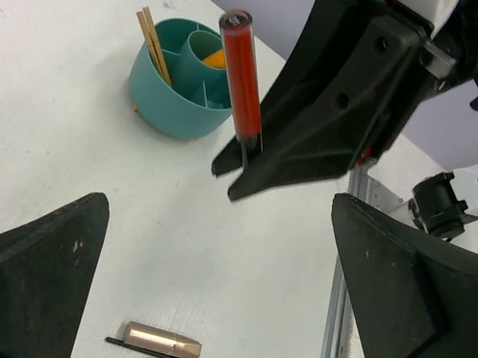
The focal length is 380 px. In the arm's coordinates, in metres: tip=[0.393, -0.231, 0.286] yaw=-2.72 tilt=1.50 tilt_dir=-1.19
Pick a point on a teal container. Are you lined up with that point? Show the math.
Teal container: pixel (171, 101)
Where the gripper would land if lowered straight down: (78, 326)
Gap right in the picture ≈ 0.038 m
Gap up in the picture ≈ 0.238 m
Picture right, in the arm's axes = (cos(yaw), sin(yaw)) = (cos(-2.72), sin(-2.72)) = (-0.912, -0.409)
Picture up, in the arm's axes = (-sin(yaw), cos(yaw)) = (0.409, -0.912)
Move = gap right × picture right + gap up × picture up = 0.038 × (-0.912, -0.409) + 0.238 × (0.409, -0.912) = (0.063, -0.233) m
New position = tip + move = (0.393, -0.231) + (0.063, -0.233) = (0.456, -0.464) m
Length of the move = √(0.063² + (-0.233)²) = 0.241 m
Lined up (within 0.02 m)? 0.241 ≥ 0.02, so no
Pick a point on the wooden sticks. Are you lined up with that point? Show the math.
Wooden sticks: pixel (155, 43)
Where the gripper would land if lowered straight down: (78, 326)
Gap right in the picture ≈ 0.002 m
Gap up in the picture ≈ 0.292 m
Picture right, in the arm's axes = (cos(yaw), sin(yaw)) = (cos(-2.72), sin(-2.72)) = (-0.912, -0.409)
Picture up, in the arm's axes = (-sin(yaw), cos(yaw)) = (0.409, -0.912)
Move = gap right × picture right + gap up × picture up = 0.002 × (-0.912, -0.409) + 0.292 × (0.409, -0.912) = (0.118, -0.267) m
New position = tip + move = (0.393, -0.231) + (0.118, -0.267) = (0.511, -0.498) m
Length of the move = √(0.118² + (-0.267)²) = 0.292 m
Lined up (within 0.02 m)? 0.292 ≥ 0.02, so no
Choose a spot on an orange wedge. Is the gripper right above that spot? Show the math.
Orange wedge: pixel (213, 59)
Where the gripper would land if lowered straight down: (78, 326)
Gap right in the picture ≈ 0.077 m
Gap up in the picture ≈ 0.305 m
Picture right, in the arm's axes = (cos(yaw), sin(yaw)) = (cos(-2.72), sin(-2.72)) = (-0.912, -0.409)
Picture up, in the arm's axes = (-sin(yaw), cos(yaw)) = (0.409, -0.912)
Move = gap right × picture right + gap up × picture up = 0.077 × (-0.912, -0.409) + 0.305 × (0.409, -0.912) = (0.055, -0.310) m
New position = tip + move = (0.393, -0.231) + (0.055, -0.310) = (0.448, -0.541) m
Length of the move = √(0.055² + (-0.310)²) = 0.315 m
Lined up (within 0.02 m)? 0.315 ≥ 0.02, so no
